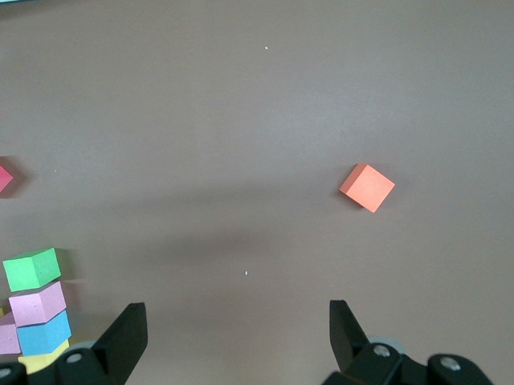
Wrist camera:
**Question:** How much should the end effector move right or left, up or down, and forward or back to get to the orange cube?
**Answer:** Right: 0.199 metres, up: 0.029 metres, forward: 0.372 metres.

